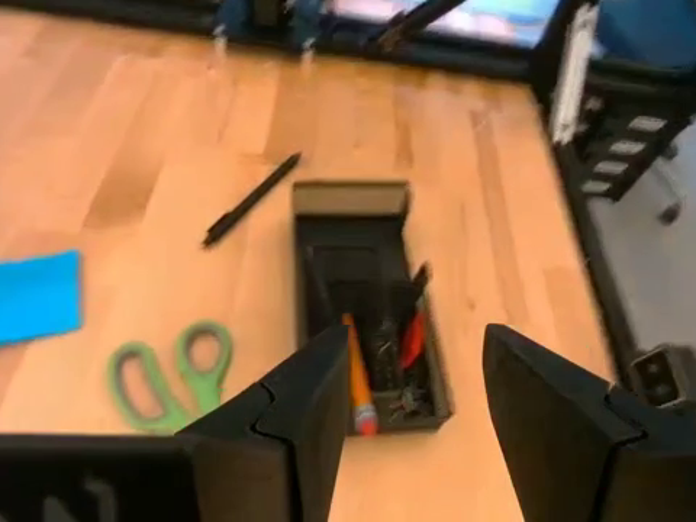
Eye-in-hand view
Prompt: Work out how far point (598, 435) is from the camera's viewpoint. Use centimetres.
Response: Around 5.9 cm

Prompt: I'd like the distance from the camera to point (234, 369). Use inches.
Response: Around 14.1 in

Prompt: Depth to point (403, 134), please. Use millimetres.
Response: Around 542 mm

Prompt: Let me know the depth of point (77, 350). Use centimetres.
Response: Around 35.1 cm

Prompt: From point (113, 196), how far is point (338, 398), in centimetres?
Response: Around 41.8 cm

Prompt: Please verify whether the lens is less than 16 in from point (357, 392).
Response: Yes

